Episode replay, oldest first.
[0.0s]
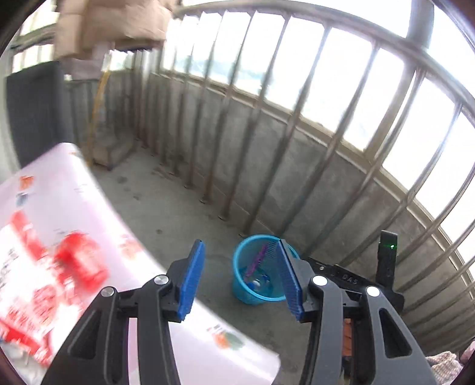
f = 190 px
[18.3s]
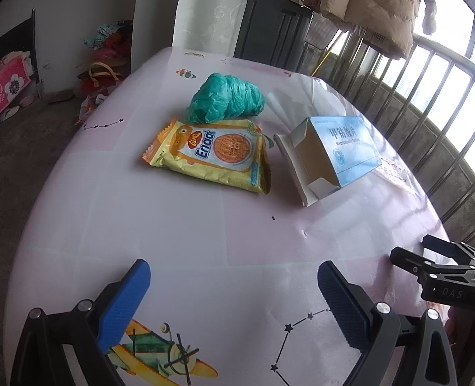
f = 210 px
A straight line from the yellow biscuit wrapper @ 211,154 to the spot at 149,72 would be 10.9 in long.
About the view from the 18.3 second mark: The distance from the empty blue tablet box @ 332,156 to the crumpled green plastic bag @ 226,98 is 4.6 in.
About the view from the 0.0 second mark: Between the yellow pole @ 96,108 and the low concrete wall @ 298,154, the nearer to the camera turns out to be the low concrete wall.
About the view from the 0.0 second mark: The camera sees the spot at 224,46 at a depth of 22.8 in.
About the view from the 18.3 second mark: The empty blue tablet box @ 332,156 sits 6.4 in from the camera.
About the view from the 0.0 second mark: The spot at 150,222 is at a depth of 31.9 in.
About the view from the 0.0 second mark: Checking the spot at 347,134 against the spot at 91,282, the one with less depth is the spot at 91,282.
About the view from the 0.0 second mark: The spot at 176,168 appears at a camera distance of 43.6 in.
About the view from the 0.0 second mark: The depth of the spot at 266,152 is 30.6 in.
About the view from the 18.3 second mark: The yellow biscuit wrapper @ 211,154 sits 7.1 in from the camera.
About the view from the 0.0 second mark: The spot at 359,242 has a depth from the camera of 25.6 in.
